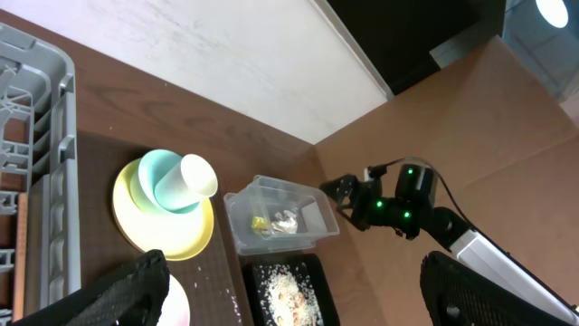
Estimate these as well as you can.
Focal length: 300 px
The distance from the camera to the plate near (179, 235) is 494mm.
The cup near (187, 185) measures 67mm across.
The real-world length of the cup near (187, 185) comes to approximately 101mm.
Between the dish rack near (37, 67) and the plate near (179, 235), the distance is 307mm.
